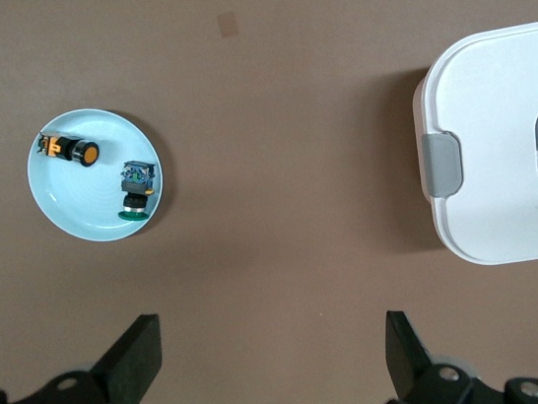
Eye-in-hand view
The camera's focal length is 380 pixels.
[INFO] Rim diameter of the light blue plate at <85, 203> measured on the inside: 16.8 centimetres
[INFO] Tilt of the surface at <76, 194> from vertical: 89°
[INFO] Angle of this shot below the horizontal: 75°
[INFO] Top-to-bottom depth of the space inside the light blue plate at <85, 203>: 1.5 centimetres
